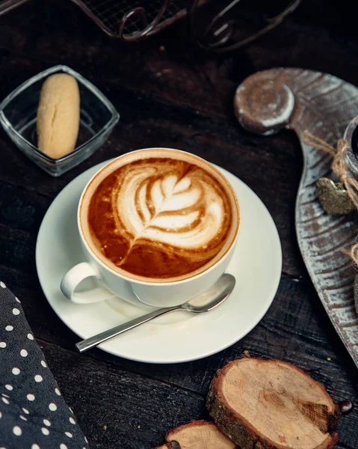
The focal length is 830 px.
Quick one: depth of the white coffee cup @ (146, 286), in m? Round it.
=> 0.48 metres
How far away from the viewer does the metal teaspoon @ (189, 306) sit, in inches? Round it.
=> 20 inches
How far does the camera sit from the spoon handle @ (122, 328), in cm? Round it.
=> 50 centimetres
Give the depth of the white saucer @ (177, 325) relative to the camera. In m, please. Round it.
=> 0.51 metres
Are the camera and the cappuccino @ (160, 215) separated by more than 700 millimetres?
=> no
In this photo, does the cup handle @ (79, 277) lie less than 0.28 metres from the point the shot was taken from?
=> no
